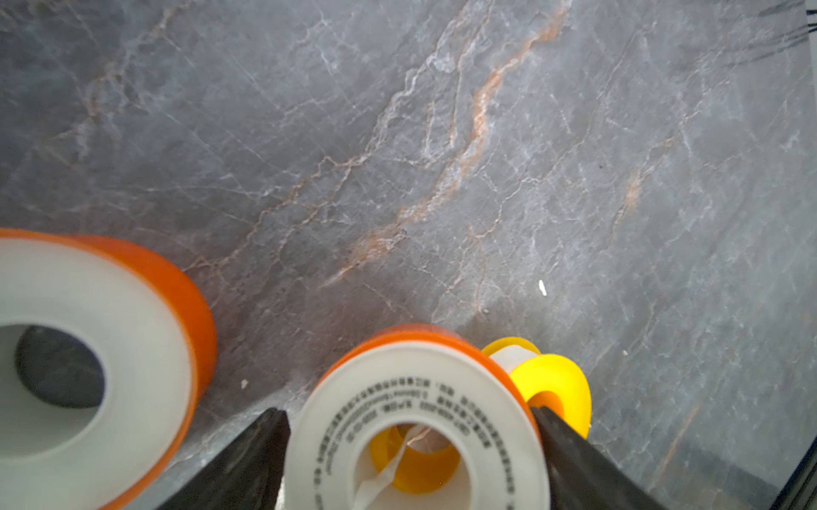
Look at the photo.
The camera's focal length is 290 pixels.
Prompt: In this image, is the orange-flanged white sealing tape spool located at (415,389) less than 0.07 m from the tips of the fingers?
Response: yes

